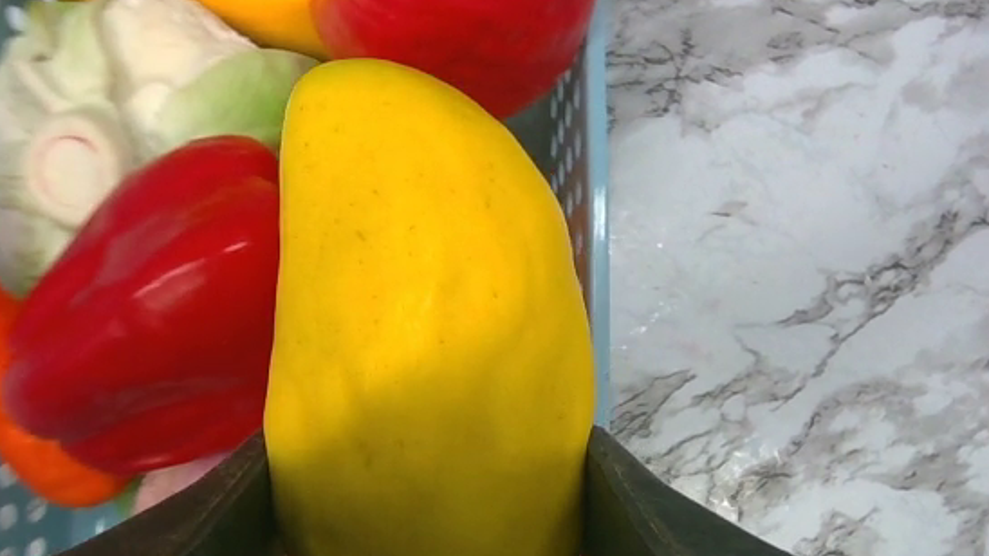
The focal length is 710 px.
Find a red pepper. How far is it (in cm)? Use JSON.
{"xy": [141, 340], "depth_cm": 15.6}
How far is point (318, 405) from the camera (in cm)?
11.1
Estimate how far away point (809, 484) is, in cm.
27.5
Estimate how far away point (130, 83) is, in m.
0.209
